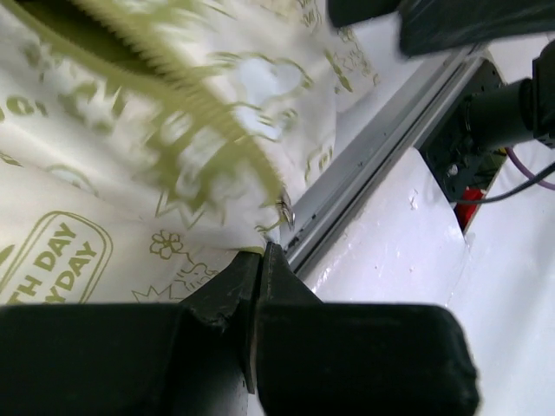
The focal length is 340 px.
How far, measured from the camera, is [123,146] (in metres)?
0.133

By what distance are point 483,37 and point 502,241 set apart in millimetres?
398

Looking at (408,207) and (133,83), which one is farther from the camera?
(408,207)

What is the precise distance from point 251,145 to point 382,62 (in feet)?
0.806

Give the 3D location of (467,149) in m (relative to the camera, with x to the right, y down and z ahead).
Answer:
(0.205, -0.067, 0.364)

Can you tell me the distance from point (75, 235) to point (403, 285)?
26.0cm

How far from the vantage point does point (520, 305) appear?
0.415 metres

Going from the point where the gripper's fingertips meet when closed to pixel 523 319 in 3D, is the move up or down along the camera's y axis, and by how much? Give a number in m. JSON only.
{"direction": "down", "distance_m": 0.117}

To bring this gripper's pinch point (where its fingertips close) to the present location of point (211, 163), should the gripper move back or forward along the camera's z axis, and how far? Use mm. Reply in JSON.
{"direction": "back", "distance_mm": 21}

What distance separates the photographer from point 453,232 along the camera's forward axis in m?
0.351

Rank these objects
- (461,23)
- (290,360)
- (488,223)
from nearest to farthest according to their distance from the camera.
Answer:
(290,360), (461,23), (488,223)

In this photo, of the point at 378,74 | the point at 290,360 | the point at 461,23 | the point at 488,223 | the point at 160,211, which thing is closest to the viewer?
the point at 290,360

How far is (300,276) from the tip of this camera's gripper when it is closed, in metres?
0.109

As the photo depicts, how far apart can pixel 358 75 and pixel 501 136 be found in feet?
0.560

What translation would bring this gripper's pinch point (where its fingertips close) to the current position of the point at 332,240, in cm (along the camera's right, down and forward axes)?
(4.9, 0.6, 11.9)

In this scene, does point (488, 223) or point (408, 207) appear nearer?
point (408, 207)

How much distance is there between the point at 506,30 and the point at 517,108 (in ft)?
0.961

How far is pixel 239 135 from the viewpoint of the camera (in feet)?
0.447

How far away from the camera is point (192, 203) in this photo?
5.06 inches

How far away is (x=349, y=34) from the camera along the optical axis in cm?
28.6

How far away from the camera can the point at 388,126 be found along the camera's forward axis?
32.8cm

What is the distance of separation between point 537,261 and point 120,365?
55.3cm

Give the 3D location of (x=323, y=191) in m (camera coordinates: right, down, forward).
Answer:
(0.036, -0.016, 0.273)

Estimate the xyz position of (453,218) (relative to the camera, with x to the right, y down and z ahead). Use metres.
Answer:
(0.184, 0.008, 0.353)

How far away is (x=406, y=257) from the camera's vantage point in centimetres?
30.7

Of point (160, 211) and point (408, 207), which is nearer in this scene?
point (160, 211)

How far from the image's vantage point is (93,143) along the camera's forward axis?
135 mm
